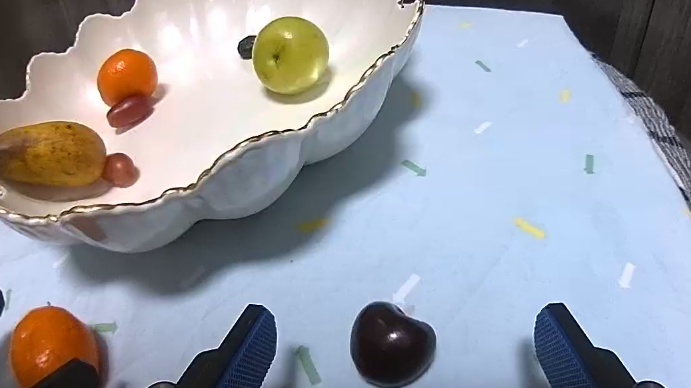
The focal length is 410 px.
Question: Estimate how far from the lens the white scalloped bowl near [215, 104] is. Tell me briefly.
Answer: Somewhere near 24.8 cm.

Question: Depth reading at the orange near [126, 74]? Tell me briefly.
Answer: Roughly 22.2 cm from the viewpoint.

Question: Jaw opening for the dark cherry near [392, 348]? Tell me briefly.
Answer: Around 2.8 cm across.

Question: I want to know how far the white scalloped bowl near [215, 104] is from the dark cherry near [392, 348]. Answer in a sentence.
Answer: It's about 20.5 cm.

